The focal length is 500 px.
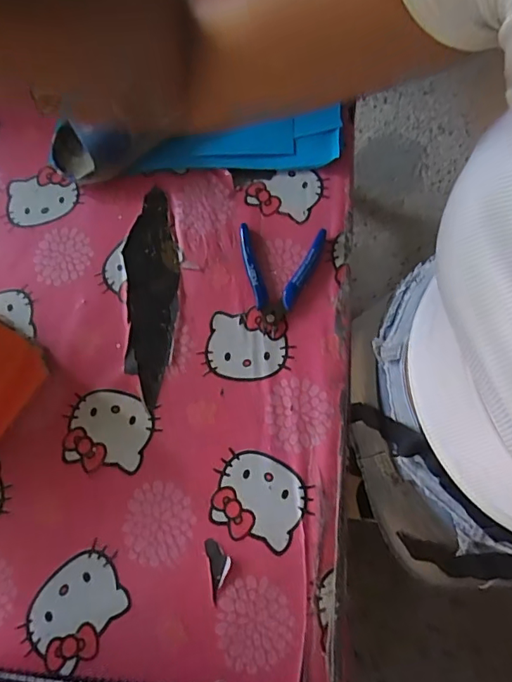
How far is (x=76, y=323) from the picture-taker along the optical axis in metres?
0.508

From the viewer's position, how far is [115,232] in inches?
21.50

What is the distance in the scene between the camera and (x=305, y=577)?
42.1 centimetres

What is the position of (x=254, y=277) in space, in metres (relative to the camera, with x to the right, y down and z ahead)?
(-0.001, -0.065, 0.496)

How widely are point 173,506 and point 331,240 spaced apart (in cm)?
29.8

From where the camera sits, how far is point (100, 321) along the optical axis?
1.664ft

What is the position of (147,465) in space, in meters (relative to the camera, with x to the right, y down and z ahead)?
(-0.098, 0.112, 0.463)

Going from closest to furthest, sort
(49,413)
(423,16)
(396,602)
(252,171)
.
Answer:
(423,16)
(49,413)
(252,171)
(396,602)

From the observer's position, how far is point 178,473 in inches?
18.06

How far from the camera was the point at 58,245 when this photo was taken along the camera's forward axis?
542 millimetres

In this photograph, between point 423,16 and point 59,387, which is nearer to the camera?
point 423,16

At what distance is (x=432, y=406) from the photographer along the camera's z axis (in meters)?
0.349

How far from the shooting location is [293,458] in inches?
17.72

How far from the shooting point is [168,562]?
1.430 ft

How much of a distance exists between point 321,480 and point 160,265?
0.269 metres

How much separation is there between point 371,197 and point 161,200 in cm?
110.2

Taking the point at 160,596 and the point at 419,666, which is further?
the point at 419,666

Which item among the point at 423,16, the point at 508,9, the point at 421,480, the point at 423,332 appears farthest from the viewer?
the point at 421,480

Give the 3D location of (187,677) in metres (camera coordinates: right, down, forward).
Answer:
(-0.054, 0.266, 0.410)

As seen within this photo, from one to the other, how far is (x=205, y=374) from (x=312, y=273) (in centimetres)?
14.6

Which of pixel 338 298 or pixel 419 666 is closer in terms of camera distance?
pixel 338 298

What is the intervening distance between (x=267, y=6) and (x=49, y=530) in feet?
1.429

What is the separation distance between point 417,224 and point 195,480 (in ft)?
3.895
